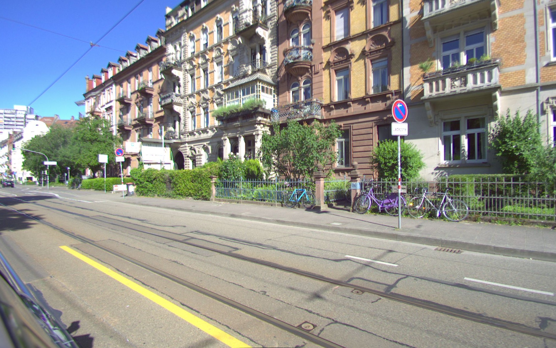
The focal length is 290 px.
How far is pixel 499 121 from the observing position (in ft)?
39.8

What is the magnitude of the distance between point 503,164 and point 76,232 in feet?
51.9

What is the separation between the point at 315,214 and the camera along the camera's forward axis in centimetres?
1091

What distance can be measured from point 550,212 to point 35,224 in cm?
1624

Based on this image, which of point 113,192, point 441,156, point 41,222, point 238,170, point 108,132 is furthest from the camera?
point 108,132

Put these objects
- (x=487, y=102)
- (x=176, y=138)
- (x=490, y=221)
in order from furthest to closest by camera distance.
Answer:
(x=176, y=138) > (x=487, y=102) > (x=490, y=221)

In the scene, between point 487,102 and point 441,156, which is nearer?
point 487,102

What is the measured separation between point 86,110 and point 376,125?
52.8 meters

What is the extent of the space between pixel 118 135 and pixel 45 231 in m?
37.6

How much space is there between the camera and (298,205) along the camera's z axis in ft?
41.0

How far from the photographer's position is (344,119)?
1792 cm

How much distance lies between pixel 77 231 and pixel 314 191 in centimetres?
940

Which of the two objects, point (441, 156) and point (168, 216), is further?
point (441, 156)

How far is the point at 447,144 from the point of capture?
577 inches

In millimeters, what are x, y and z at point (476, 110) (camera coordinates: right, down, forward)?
(9396, -2813, 13379)

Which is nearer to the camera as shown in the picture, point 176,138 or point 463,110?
point 463,110

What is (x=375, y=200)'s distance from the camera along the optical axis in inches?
402

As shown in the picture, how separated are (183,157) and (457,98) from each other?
957 inches

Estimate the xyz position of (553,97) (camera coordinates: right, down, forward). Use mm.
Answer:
(11359, -2997, 11718)

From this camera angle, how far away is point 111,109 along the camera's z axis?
42.8 m

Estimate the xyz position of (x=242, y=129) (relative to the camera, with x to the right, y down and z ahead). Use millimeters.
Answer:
(-2284, -3117, 21224)

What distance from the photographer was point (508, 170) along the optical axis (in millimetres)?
11816

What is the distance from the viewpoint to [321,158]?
47.8 feet
